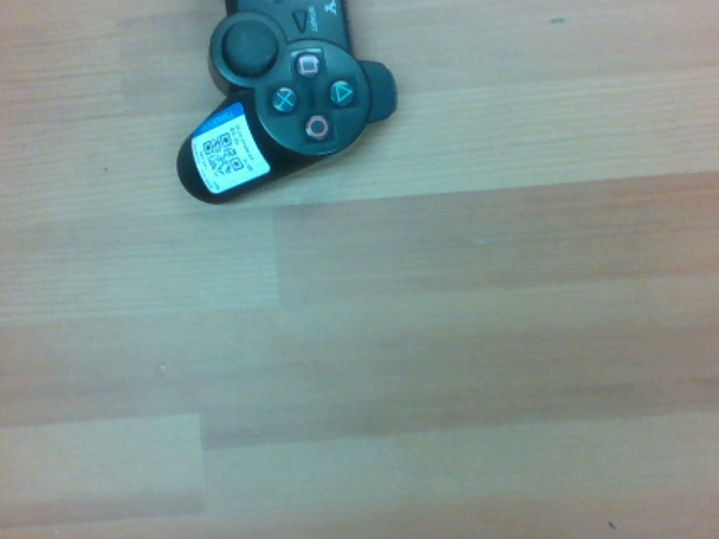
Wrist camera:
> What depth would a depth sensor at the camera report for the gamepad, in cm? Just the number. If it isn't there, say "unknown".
39.8
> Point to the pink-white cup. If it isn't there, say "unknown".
unknown
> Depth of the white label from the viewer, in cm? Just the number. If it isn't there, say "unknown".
41.1
